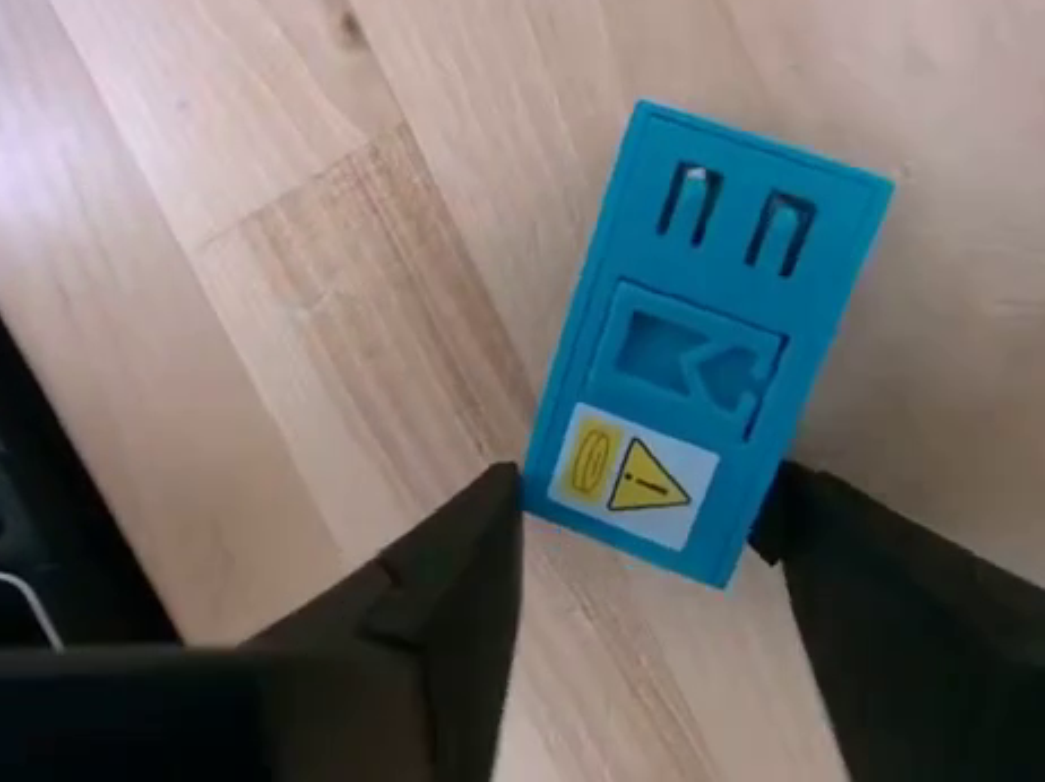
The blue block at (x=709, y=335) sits 3.6in from the camera.
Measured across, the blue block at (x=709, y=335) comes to 1.2in.
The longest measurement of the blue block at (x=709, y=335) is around 2.2in.
